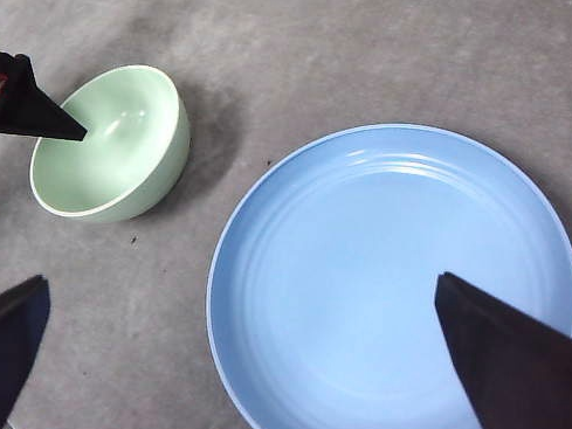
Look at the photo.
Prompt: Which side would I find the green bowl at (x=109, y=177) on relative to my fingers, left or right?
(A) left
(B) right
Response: A

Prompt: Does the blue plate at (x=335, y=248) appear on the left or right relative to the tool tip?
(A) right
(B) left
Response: A

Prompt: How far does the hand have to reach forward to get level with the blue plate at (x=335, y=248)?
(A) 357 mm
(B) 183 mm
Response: B

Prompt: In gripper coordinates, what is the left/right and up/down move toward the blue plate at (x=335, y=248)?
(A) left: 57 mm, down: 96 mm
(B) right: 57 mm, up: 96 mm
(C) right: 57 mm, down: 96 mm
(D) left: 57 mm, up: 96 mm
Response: C

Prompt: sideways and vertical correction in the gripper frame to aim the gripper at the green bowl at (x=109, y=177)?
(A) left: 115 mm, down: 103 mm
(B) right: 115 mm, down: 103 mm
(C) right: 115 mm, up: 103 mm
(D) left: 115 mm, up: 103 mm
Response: A

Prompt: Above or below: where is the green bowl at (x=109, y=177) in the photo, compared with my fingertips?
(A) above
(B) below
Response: A

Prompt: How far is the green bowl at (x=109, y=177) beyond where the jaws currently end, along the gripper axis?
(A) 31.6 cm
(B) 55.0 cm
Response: A

